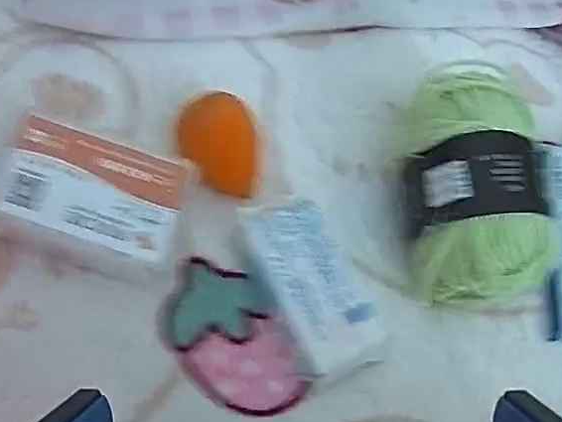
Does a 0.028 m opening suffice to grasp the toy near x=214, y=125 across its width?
no
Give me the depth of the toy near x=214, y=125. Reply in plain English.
0.353 m, roughly.
